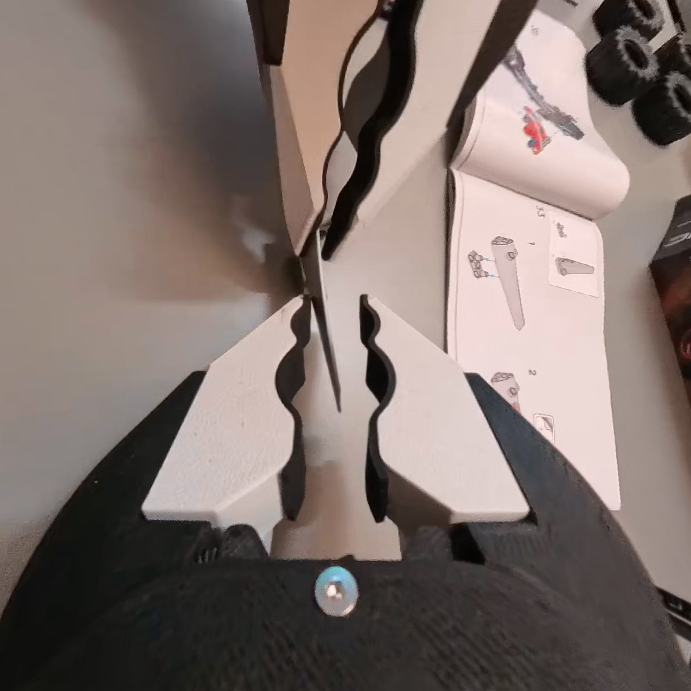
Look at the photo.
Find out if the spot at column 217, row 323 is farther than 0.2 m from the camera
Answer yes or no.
No.
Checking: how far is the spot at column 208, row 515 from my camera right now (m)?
0.06 m.
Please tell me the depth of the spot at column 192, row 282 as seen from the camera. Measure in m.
0.16 m.
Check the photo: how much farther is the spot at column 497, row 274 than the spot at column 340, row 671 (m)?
0.19 m.
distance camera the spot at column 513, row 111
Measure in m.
0.23 m.
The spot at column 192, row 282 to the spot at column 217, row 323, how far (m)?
0.02 m.
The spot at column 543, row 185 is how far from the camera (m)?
0.25 m.
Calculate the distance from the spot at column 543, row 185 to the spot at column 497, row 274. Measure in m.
0.07 m.
